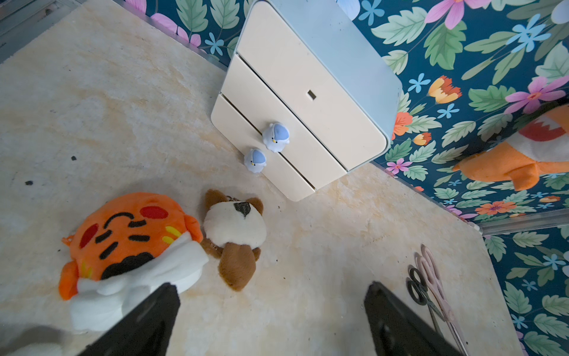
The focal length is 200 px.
How much distance separates the camera from the orange plush at (x=129, y=244)?

Looks like 14.8 centimeters.

How much distance separates the camera from the brown plush at (x=236, y=235)?

Looks like 21.4 centimeters.

how far sideways is the brown plush at (x=236, y=235) from the tool tip

That's 4.2 centimeters left.

Work out how far left or right the orange plush at (x=129, y=244) is from the claw.

10.9 centimeters left, approximately.

